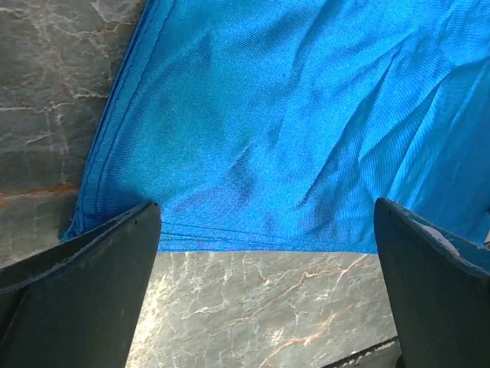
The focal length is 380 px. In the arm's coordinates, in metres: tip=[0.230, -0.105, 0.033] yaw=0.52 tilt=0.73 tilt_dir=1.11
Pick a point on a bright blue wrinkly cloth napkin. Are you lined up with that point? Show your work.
Bright blue wrinkly cloth napkin: pixel (342, 77)
Going straight down, the gripper lands at: (226, 177)
Offset right in the image ≈ 0.070 m
Offset up in the image ≈ 0.034 m
Image right, in the arm's axes = (cos(yaw), sin(yaw)) = (cos(0.52), sin(0.52)) = (0.868, 0.497)
Image up, in the arm's axes = (-sin(yaw), cos(yaw)) = (-0.497, 0.868)
Move = offset right × image right + offset up × image up = 0.070 × (0.868, 0.497) + 0.034 × (-0.497, 0.868) = (0.044, 0.064) m
New position = tip + move = (0.230, -0.105) + (0.044, 0.064) = (0.274, -0.041) m
Distance to move = √(0.044² + 0.064²) = 0.078 m
Lined up (within 0.02 m)? 0.078 ≥ 0.02, so no
